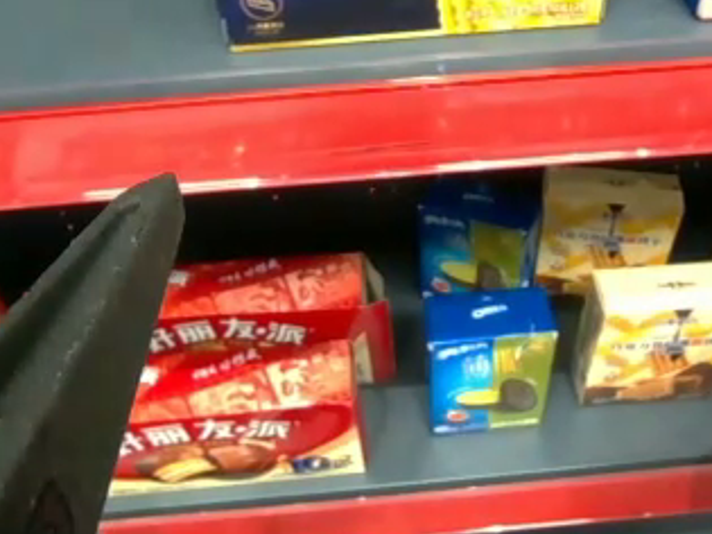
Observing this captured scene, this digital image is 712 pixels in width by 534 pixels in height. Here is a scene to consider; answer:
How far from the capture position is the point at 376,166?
27.8 centimetres

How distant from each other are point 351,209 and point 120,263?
2.060 feet

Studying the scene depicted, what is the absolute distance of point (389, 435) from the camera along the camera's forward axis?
585 mm

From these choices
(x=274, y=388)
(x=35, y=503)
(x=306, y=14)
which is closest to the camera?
(x=35, y=503)

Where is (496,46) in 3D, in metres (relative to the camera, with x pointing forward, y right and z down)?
(0.272, 0.053, -0.083)

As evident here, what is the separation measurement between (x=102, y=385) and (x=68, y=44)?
9.40 inches

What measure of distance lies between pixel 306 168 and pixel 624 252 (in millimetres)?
379

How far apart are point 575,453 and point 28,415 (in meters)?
0.545

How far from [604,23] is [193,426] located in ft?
1.219

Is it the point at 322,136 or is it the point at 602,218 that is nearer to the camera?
the point at 322,136

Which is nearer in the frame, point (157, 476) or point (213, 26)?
point (213, 26)

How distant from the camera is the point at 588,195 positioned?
1.752 feet

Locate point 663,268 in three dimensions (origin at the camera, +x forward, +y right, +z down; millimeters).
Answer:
(515, 221, 1)

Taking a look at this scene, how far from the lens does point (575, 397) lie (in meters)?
0.598

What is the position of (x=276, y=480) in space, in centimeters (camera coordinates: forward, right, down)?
(56.6, -5.7, 15.8)

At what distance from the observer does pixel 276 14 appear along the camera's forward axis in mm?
270

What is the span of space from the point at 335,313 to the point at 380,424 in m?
0.116

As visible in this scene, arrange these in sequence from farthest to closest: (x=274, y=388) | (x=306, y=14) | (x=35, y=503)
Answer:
(x=274, y=388) → (x=306, y=14) → (x=35, y=503)

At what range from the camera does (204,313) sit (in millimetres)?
541

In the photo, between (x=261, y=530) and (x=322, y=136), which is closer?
(x=322, y=136)

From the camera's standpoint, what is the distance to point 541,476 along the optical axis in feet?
1.851

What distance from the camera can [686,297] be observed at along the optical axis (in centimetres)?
49.6

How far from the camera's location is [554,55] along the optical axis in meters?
0.270
